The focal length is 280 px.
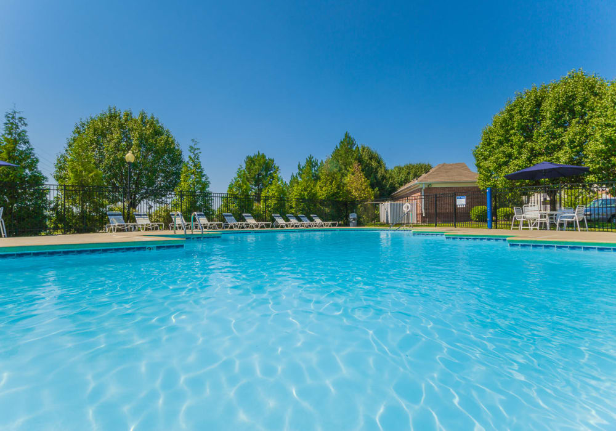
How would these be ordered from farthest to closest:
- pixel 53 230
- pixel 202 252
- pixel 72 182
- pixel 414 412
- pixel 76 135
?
pixel 76 135, pixel 72 182, pixel 53 230, pixel 202 252, pixel 414 412

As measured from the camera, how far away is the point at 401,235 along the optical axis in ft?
43.0

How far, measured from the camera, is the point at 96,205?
42.2ft

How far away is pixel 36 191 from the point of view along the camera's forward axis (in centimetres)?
1145

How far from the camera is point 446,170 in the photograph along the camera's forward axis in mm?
25531

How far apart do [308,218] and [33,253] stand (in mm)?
14537

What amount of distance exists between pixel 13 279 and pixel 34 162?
35.7 ft

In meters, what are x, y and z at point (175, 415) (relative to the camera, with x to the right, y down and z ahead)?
(-0.70, 1.06, 1.47)

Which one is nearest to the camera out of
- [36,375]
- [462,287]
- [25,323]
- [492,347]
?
[36,375]

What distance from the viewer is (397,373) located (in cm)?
187

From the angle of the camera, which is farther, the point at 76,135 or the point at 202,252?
the point at 76,135

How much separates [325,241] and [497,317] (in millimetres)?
8218

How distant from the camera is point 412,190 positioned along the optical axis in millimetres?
26062

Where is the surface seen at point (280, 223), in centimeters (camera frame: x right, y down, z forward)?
(-171, 52, 1731)

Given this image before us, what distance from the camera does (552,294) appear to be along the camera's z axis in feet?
11.8

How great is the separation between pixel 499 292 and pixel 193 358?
148 inches

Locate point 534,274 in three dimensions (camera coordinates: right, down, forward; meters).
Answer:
(3.82, 0.99, 4.67)

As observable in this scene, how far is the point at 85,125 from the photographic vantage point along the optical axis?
24547mm

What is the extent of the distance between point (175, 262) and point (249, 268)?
6.26 feet

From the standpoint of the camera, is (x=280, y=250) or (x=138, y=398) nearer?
(x=138, y=398)

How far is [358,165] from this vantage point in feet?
101

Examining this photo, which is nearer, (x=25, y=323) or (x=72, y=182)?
(x=25, y=323)

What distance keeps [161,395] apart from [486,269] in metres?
5.46
